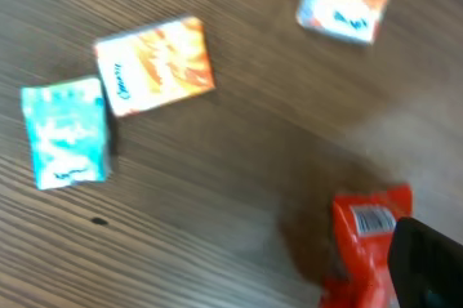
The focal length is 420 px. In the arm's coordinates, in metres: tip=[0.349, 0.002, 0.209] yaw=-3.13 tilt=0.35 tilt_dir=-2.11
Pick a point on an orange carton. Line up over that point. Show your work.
Orange carton: pixel (344, 0)
Spot straight below the gripper: (126, 99)
Offset right in the picture: about 0.156 m
Offset up in the picture: about 0.068 m
Picture right, in the arm's axes = (cos(yaw), sin(yaw)) = (cos(-3.13), sin(-3.13)) = (-1.000, -0.012)
Picture up, in the arm's axes = (-sin(yaw), cos(yaw)) = (0.012, -1.000)
Move = offset right * picture right + offset up * picture up = 0.156 * (-1.000, -0.012) + 0.068 * (0.012, -1.000) = (-0.155, -0.070) m
Target = tip + move = (0.349, 0.002) + (-0.155, -0.070) = (0.194, -0.068) m
Length of the move = sqrt((-0.155)^2 + (-0.070)^2) = 0.170 m
Lined up to begin with (within 0.02 m)? 0.170 >= 0.02, so no
